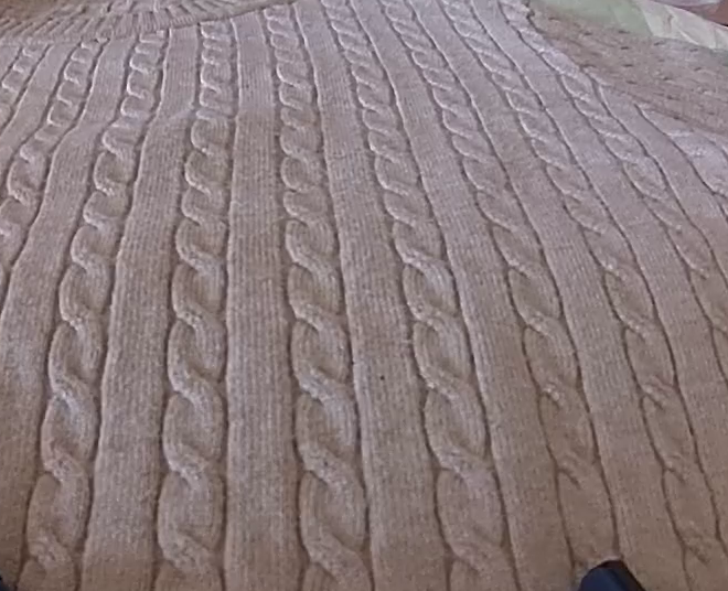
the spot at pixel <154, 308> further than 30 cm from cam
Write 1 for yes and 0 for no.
0

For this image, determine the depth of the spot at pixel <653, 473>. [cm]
approx. 12 cm

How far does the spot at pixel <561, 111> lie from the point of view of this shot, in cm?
approx. 23 cm

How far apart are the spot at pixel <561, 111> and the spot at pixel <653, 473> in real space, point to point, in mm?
approx. 149 mm

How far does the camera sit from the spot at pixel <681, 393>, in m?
approx. 0.14 m

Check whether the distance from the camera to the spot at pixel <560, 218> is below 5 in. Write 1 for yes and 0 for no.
0

